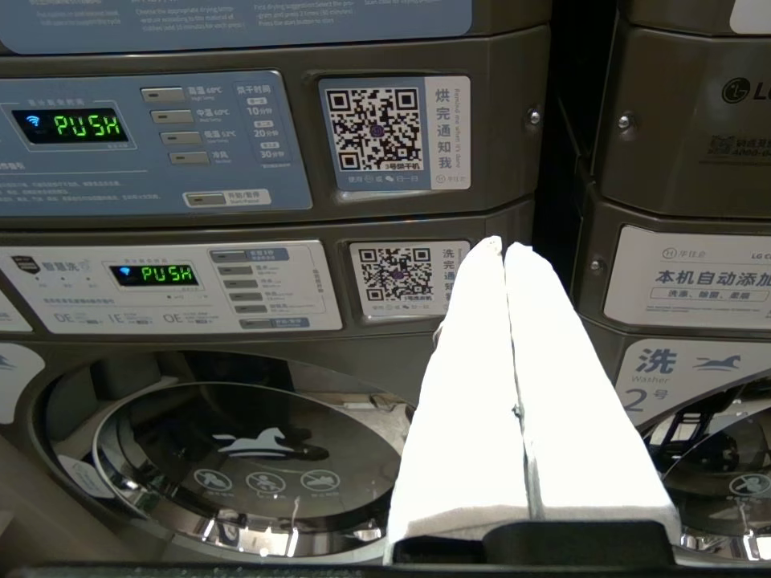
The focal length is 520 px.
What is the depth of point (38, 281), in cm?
46.8
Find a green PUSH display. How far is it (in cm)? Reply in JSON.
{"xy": [86, 125], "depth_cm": 36.1}
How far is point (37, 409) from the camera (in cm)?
65.1
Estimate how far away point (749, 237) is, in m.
0.42
